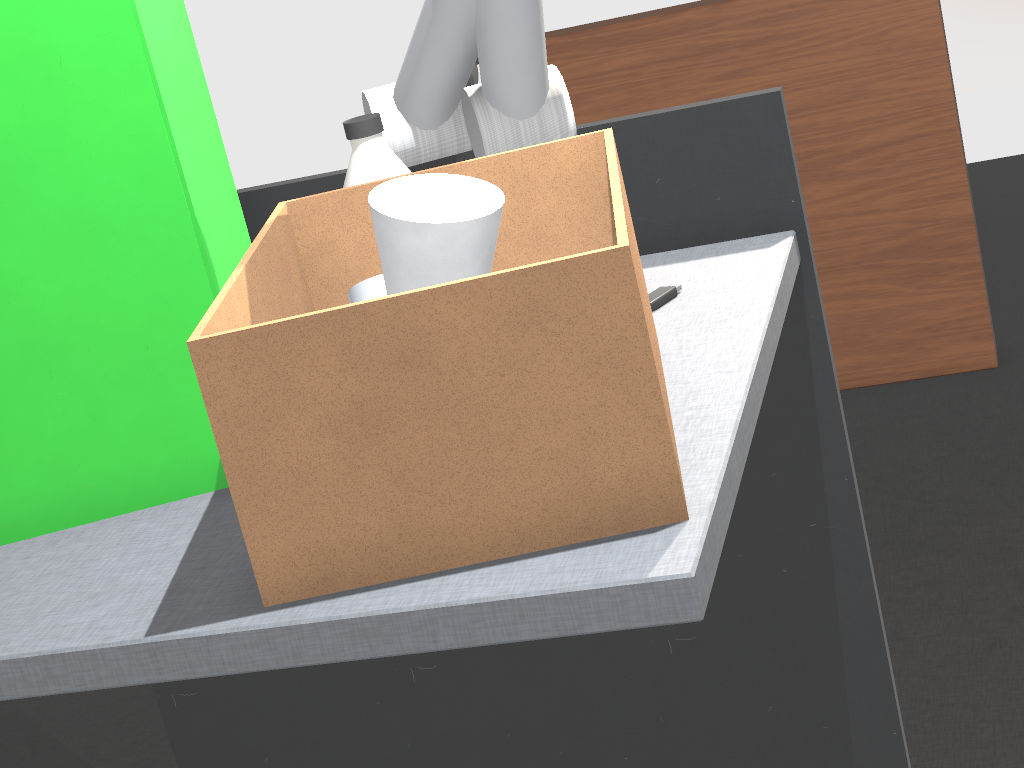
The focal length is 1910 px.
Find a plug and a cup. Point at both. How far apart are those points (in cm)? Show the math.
Plug: at (663, 295), depth ≈ 157.2 cm
Cup: at (430, 242), depth ≈ 123.9 cm
Gap in the image plane ≈ 17.8 cm
Depth gap = 157.2 − 123.9 = 33.3 cm
Straight-line distance = √(gap in the image plane² + depth gap²) = √(17.8² + 33.3²) = 37.8 cm
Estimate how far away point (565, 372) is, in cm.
109.9
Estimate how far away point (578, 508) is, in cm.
112.4
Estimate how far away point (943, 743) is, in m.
2.550
